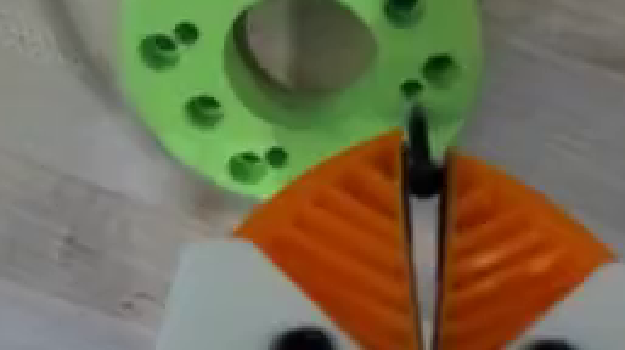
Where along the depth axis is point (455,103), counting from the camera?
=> approx. 22.1 cm
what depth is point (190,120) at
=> approx. 22.8 cm
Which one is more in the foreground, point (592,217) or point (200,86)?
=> point (200,86)
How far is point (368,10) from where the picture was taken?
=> approx. 20.8 cm
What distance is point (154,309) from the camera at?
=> approx. 28.8 cm
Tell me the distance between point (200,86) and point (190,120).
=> approx. 1.1 cm
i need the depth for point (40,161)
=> approx. 26.2 cm
